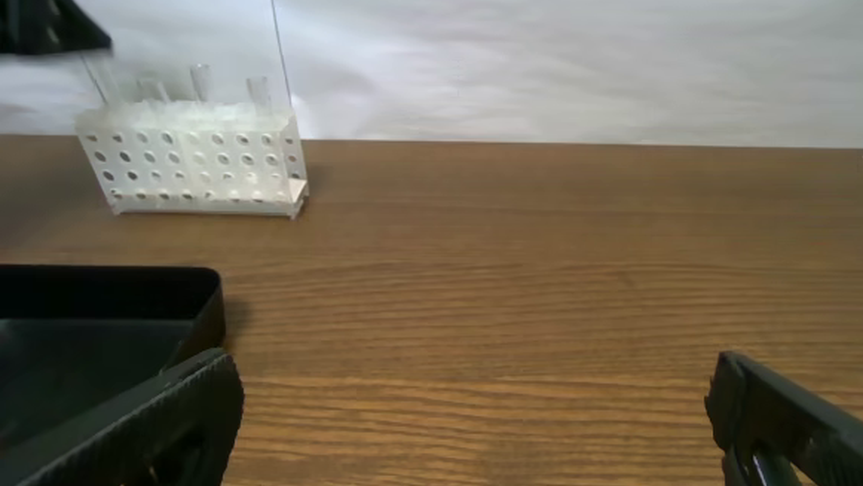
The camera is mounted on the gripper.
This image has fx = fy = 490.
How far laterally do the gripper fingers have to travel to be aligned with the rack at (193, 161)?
10.9 in to the left.
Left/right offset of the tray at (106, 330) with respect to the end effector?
10.4 in to the left.
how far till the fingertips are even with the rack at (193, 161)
12.4 in.
